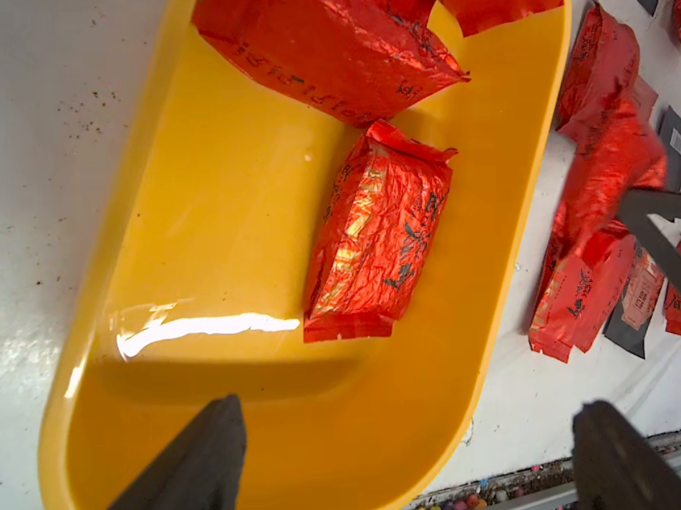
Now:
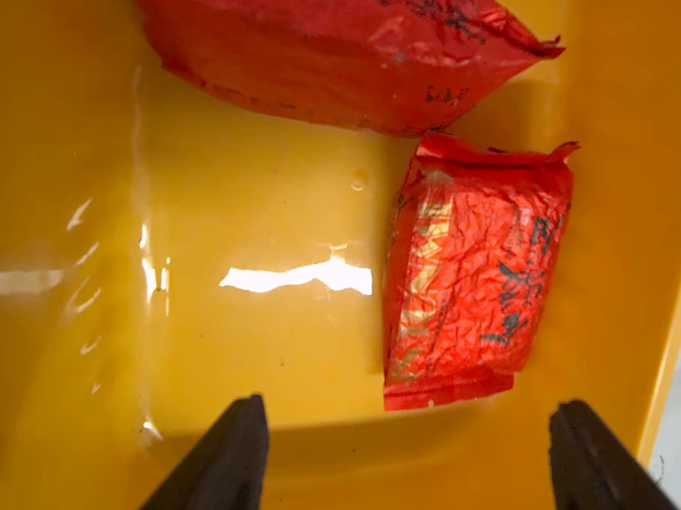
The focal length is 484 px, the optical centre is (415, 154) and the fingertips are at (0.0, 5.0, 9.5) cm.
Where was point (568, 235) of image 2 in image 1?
[444, 212]
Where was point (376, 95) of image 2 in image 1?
[367, 81]
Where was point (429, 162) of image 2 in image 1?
[372, 141]
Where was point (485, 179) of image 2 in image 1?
[405, 160]
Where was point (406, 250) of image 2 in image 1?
[349, 202]
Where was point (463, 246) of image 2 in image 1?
[386, 205]
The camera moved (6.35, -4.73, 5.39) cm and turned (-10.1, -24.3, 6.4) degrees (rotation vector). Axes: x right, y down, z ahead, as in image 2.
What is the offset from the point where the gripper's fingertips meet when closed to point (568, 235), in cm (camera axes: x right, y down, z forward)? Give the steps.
In image 1: (444, 212)
Lens distortion: small
Corrected for the turn = (444, 212) rotated by (10.1, 24.3, -6.4) degrees = (671, 110)
Parallax in y = 110 − 235 = -125 px
Pixels from centre = 110 − 154 = -44 px
Depth = (focal length × move down − pixels from centre × move ahead) ÷ parallax = (484 × (-4.73) − (-44) × 5.39) ÷ (-125) = (-2289.32 − (-237.16)) ÷ (-125) = -2052.16 ÷ (-125) = 16.4 cm
Right of the camera = (x − centre x) × depth ÷ focal length = (568 − 415) × 16.4 ÷ 484 = 5.2 cm
Down from the camera = (y − centre y) × depth ÷ focal length = (235 − 154) × 16.4 ÷ 484 = 2.7 cm
Offset = (right, down, depth) − fingertips = (5.2, 2.7, 16.4) − (0.0, 5.0, 9.5) = (5.2, -2.3, 6.9) cm
Between the fingers? no
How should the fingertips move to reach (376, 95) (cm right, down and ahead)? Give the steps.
In image 1: (367, 81)
Lens distortion: small
Corrected for the turn = (367, 81) rotated by (10.1, 24.3, -6.4) degrees = (567, -22)
Parallax in x = 567 − 376 = 191 px
Pixels from centre = 567 − 415 = 152 px
Depth = (focal length × move right − pixels from centre × move ahead) ÷ parallax = (484 × 6.35 − 152 × 5.39) ÷ 191 = (3073.4 − 819.28) ÷ 191 = 2254.12 ÷ 191 = 11.8 cm
Right of the camera = (x − centre x) × depth ÷ focal length = (376 − 415) × 11.8 ÷ 484 = -1.0 cm
Down from the camera = (y − centre y) × depth ÷ focal length = (95 − 154) × 11.8 ÷ 484 = -1.4 cm
Offset = (right, down, depth) − fingertips = (-1.0, -1.4, 11.8) − (0.0, 5.0, 9.5) = (-1.0, -6.4, 2.3) cm
Between the fingers? no
